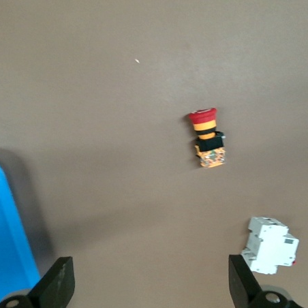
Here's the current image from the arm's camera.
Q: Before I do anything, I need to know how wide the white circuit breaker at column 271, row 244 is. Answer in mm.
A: About 72 mm
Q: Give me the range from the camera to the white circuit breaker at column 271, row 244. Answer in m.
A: About 0.387 m
